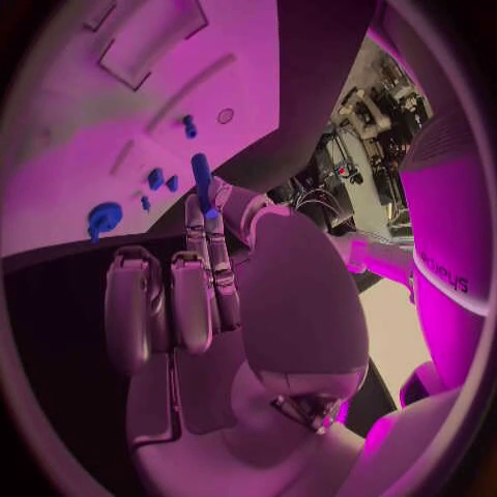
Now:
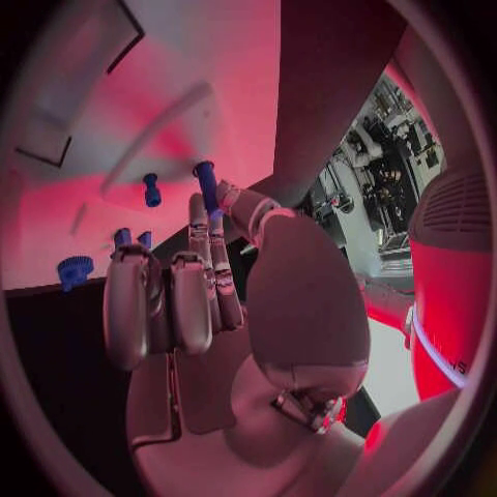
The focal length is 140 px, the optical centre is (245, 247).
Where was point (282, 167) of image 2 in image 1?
[286, 123]
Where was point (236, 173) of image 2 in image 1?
[249, 124]
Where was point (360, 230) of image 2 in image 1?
[369, 202]
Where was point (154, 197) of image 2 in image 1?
[193, 129]
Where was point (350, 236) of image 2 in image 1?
[358, 207]
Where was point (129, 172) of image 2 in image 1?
[174, 113]
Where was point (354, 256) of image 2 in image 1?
[362, 228]
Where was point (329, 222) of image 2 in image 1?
[337, 191]
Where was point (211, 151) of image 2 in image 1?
[232, 103]
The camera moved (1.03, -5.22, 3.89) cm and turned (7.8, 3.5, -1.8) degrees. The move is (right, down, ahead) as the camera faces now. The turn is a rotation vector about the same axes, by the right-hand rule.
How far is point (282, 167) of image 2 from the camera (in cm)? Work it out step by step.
In image 1: (286, 123)
Lens distortion: too large to triangulate
Depth ≈ 21.3 cm
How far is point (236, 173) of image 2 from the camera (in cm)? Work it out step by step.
In image 1: (249, 124)
Lens distortion: too large to triangulate
Depth ≈ 16.7 cm
